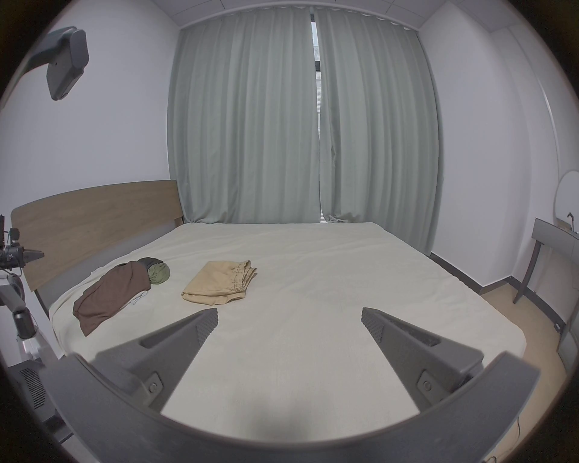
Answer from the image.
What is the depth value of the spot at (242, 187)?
That's 55.7 in.
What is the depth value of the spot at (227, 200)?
That's 56.4 in.
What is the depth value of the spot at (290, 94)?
That's 43.8 in.
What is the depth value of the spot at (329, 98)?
That's 43.1 in.
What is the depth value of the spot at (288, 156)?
That's 50.8 in.
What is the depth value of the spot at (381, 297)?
That's 18.5 in.
